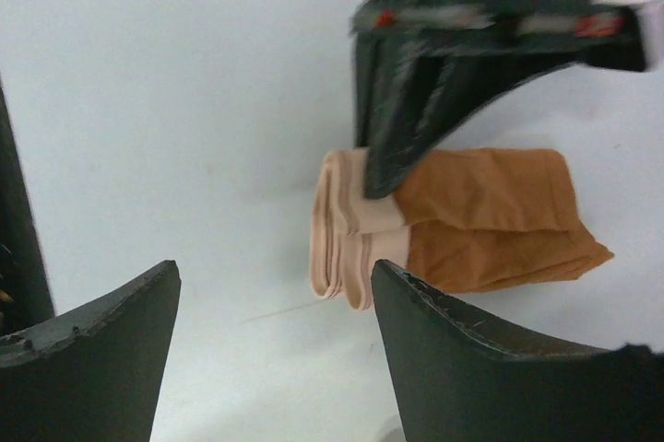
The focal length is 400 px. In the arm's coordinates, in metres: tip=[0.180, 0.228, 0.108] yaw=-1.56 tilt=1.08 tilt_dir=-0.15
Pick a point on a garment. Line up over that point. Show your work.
Garment: pixel (482, 216)
Spot straight below the gripper: (230, 276)
Error right in the image ≈ 0.147 m
Error up in the image ≈ 0.036 m
Image right, in the arm's axes = (cos(yaw), sin(yaw)) = (cos(-1.56), sin(-1.56)) = (0.011, -1.000)
Image up, in the arm's axes = (-sin(yaw), cos(yaw)) = (1.000, 0.011)
Move = error right × image right + error up × image up = 0.147 × (0.011, -1.000) + 0.036 × (1.000, 0.011) = (0.038, -0.147) m
Goal = tip + move = (0.180, 0.228) + (0.038, -0.147) = (0.218, 0.081) m
Length of the move = √(0.038² + (-0.147)²) = 0.152 m
Lined up to begin with (within 0.02 m)? 0.152 ≥ 0.02, so no
